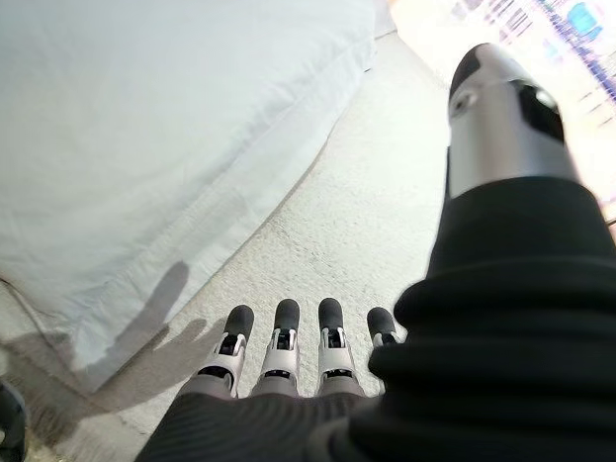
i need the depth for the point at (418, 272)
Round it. 29cm.
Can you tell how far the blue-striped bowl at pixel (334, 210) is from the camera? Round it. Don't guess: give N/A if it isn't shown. N/A
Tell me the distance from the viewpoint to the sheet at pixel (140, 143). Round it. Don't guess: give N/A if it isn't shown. 22cm.
